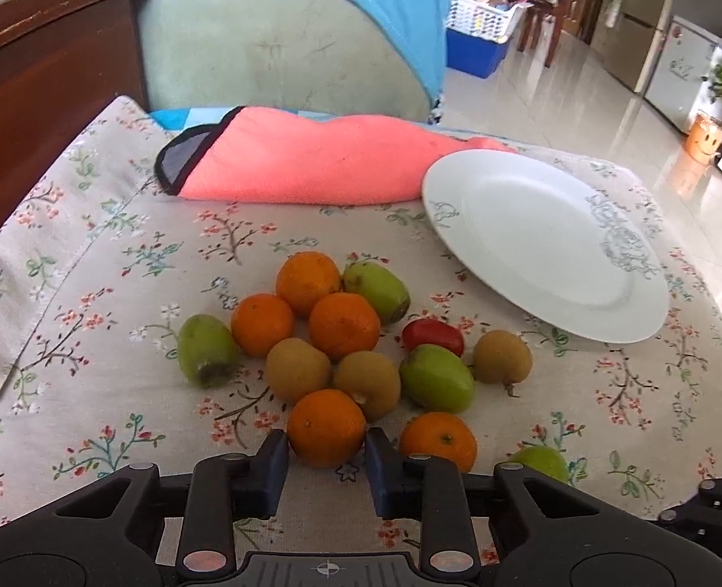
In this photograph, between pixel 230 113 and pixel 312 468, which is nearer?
pixel 312 468

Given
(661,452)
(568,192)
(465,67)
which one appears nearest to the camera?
(661,452)

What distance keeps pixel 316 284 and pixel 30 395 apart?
163 millimetres

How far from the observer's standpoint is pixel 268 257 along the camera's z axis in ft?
0.803

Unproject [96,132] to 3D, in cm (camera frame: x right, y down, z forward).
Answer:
(-21.2, -13.9, 27.9)

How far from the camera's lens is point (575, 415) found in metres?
0.195

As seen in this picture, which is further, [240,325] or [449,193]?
[449,193]

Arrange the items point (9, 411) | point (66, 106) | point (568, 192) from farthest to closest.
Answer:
1. point (568, 192)
2. point (66, 106)
3. point (9, 411)

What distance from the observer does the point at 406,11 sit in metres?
0.337

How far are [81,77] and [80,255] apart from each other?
0.541 ft

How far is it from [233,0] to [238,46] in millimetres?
52

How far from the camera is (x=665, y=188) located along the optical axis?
1277 mm

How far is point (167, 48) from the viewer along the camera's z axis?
363 millimetres

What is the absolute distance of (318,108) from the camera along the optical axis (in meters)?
0.422

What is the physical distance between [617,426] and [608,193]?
0.282 meters

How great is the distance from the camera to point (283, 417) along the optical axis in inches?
7.03

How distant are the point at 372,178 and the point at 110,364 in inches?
8.16

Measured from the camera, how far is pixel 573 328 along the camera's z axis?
218 millimetres

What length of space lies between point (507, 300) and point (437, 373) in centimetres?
9.4

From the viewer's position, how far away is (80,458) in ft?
0.488

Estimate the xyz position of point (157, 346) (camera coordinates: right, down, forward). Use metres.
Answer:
(-0.102, 0.025, 0.194)

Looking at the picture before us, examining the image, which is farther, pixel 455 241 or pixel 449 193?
pixel 449 193

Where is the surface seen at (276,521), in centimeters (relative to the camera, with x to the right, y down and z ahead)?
(-3.3, 9.0, 14.8)
